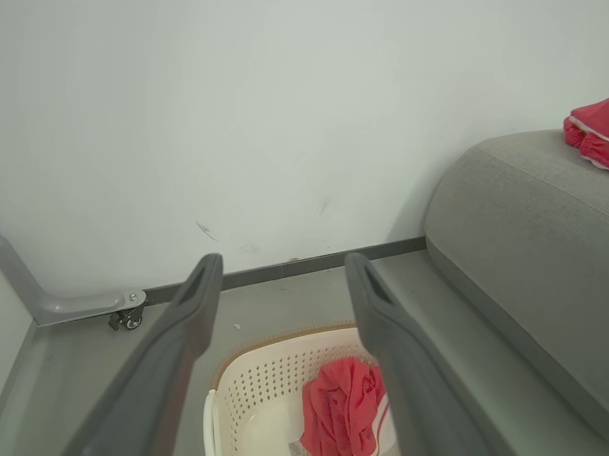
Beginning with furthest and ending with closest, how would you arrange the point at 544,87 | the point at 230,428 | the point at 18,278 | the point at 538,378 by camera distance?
the point at 544,87 → the point at 538,378 → the point at 18,278 → the point at 230,428

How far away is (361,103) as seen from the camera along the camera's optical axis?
56.4 centimetres

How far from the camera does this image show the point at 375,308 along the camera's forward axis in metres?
0.081

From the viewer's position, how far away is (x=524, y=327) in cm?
54.1

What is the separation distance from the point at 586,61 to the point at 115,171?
0.982 metres

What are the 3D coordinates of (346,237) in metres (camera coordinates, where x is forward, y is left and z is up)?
(0.764, -0.103, -0.024)

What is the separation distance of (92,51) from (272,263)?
51.8 cm

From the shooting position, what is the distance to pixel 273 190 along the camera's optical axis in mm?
617

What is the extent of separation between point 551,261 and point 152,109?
2.137ft

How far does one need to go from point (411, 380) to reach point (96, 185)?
22.69 inches

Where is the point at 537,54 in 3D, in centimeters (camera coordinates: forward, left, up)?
(61.0, -46.8, 35.0)

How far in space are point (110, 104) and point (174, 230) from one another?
248 millimetres

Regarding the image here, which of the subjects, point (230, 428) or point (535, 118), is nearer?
point (230, 428)

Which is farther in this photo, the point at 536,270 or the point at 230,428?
the point at 536,270

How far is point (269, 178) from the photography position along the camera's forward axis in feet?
1.964

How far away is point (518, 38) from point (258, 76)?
0.505 meters

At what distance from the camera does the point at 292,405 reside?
510mm

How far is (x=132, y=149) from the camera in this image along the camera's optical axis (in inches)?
19.04

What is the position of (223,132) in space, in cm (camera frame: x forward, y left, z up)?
(51.8, 13.8, 16.3)

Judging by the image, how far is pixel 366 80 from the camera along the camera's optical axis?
541 millimetres

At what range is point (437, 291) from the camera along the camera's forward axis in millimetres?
749

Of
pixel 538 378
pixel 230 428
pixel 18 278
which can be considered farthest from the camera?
pixel 538 378

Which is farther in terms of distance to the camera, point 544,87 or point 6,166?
point 544,87
